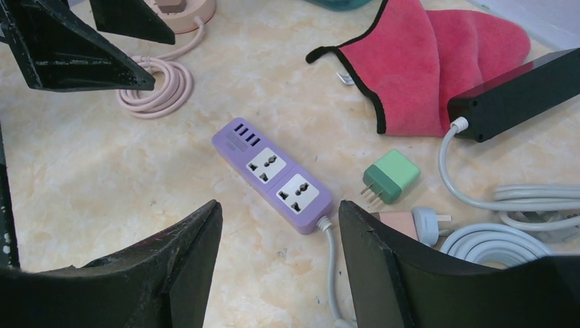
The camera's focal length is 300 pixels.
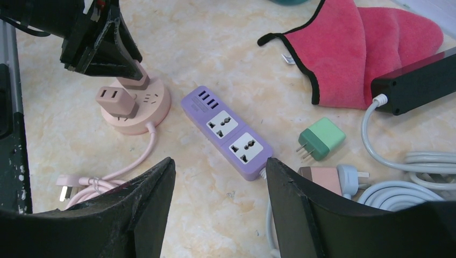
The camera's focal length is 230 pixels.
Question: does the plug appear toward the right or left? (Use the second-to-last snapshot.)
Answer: right

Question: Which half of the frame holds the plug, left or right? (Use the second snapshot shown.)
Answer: right

